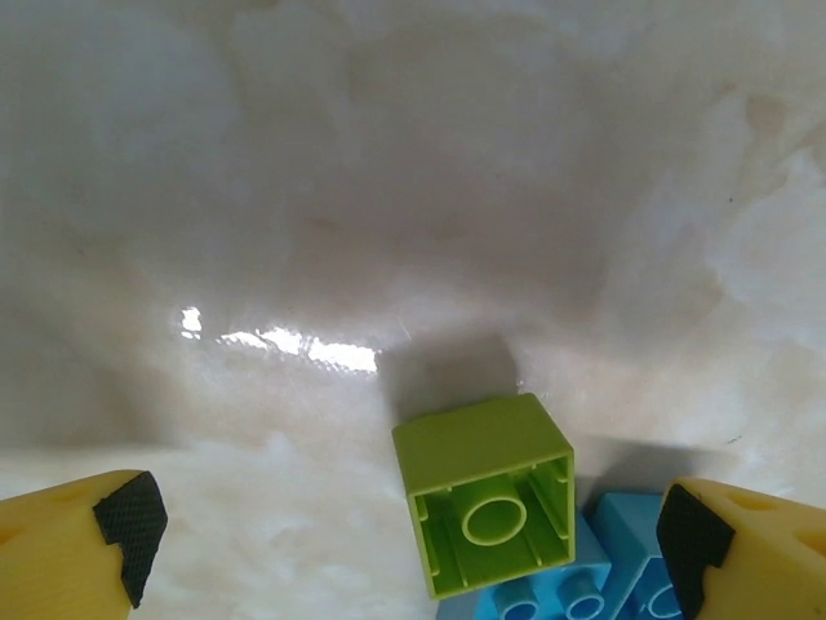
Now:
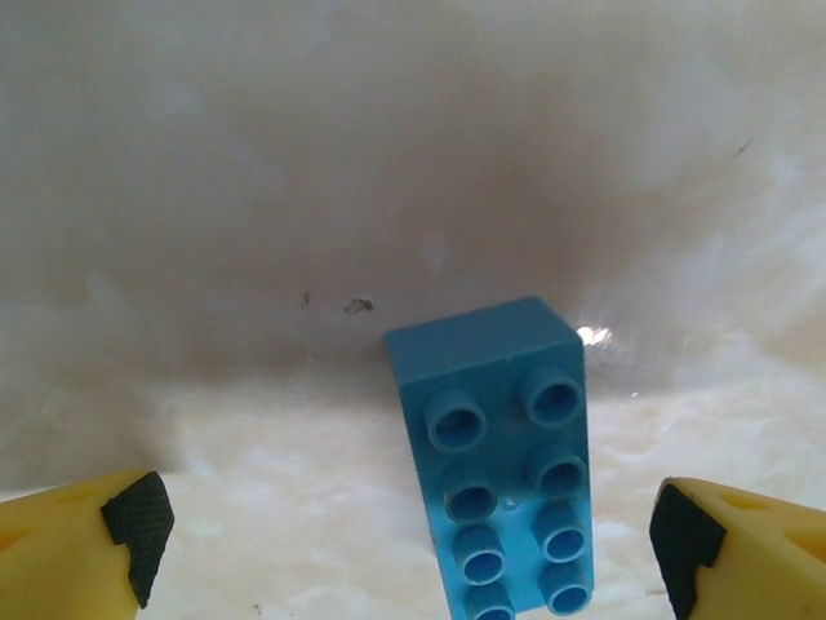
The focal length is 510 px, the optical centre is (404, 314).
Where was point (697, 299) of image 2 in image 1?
hidden
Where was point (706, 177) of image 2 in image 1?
[708, 450]
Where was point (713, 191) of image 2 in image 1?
[709, 459]
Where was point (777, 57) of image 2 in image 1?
[774, 392]
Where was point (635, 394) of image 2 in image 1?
hidden
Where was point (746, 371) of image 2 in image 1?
hidden
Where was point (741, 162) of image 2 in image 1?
[732, 445]
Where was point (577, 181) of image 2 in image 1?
[630, 438]
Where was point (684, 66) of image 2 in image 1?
[721, 386]
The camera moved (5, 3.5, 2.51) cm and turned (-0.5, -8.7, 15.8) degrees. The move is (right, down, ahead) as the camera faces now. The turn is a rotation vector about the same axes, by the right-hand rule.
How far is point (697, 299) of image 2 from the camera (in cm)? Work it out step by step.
Match in image 1: hidden, so can't triangulate
Depth by eye ≈ 10.6 cm
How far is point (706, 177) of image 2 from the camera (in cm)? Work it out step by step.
Match in image 1: (708, 450)
Lens distortion: small
Without the rotation = (708, 450) rotated by (0.5, 8.7, -15.8) degrees = (852, 352)
Parallax in y = 352 − 177 = 175 px
Pixels from centre = 352 − 314 = 38 px
Depth = (focal length × move down − pixels from centre × move ahead) ÷ parallax = (510 × 3.5 − 38 × 2.51) ÷ 175 = (1785 − 95.38) ÷ 175 = 1689.62 ÷ 175 = 9.7 cm
